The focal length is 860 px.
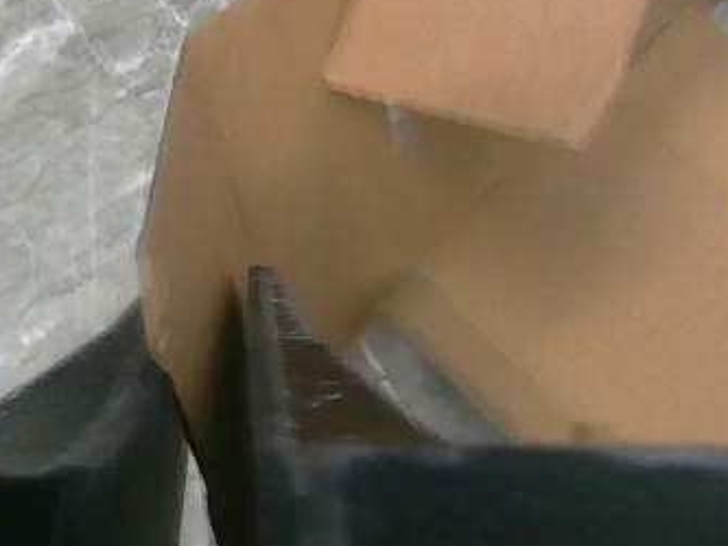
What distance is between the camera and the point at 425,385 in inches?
9.88

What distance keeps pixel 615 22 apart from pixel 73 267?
172 millimetres

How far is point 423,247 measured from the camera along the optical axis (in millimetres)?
249

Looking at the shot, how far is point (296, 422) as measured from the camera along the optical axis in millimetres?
83

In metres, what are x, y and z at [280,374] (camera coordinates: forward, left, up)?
(0.096, 0.009, -0.011)

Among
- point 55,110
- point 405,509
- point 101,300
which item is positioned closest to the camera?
point 405,509

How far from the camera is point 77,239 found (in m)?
0.254

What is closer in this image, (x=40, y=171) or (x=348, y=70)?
(x=348, y=70)

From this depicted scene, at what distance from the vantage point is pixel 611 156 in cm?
28.3

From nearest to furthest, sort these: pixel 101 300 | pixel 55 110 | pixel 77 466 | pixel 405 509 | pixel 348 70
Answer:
pixel 405 509 → pixel 77 466 → pixel 348 70 → pixel 101 300 → pixel 55 110

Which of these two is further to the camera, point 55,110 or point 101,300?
point 55,110

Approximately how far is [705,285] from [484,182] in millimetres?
74

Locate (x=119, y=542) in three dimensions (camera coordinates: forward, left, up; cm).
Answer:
(7.0, 2.0, -2.2)

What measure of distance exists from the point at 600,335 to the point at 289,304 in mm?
160

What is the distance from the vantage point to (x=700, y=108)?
0.977ft

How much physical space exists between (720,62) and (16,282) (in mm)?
248

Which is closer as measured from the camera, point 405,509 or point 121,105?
point 405,509

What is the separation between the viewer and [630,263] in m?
0.271

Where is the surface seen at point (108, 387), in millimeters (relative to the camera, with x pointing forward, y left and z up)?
(88, 27, -12)

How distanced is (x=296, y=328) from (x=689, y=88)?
233mm

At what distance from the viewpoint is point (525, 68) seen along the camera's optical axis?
0.484 ft

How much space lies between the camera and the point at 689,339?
0.867ft
